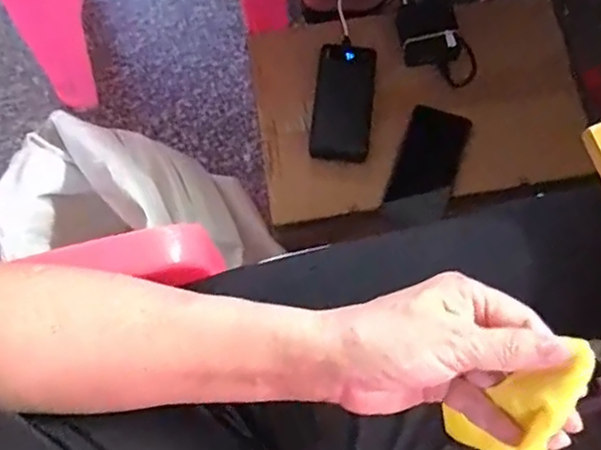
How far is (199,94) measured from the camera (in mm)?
1028

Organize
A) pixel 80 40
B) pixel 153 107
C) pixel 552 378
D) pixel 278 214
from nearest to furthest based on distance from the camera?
pixel 552 378 < pixel 278 214 < pixel 80 40 < pixel 153 107

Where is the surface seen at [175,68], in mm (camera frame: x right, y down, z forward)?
(-206, -259, 1043)

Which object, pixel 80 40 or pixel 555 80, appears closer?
pixel 555 80

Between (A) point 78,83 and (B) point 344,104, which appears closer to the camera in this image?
(B) point 344,104

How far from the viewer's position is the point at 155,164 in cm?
76.8

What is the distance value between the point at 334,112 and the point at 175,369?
0.53 meters

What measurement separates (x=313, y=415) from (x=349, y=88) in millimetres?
500

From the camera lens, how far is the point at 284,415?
1.326 ft

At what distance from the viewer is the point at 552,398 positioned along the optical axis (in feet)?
1.00

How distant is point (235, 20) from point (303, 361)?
867mm

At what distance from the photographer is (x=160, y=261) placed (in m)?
0.42

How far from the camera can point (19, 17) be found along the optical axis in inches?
33.39

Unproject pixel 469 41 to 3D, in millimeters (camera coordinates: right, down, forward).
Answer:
(225, -244, 825)

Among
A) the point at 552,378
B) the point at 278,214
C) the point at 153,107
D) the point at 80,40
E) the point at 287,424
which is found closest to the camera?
the point at 552,378

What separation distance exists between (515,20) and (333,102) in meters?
0.26

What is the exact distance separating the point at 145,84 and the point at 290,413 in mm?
766

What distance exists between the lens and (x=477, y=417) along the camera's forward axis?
0.34 meters

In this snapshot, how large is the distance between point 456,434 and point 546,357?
94 millimetres

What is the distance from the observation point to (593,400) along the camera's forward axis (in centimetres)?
79.2

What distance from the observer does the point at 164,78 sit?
1.04 meters

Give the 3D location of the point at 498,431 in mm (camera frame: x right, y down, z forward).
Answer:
(108, 113, 339)

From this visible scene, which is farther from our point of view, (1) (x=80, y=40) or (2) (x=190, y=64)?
(2) (x=190, y=64)
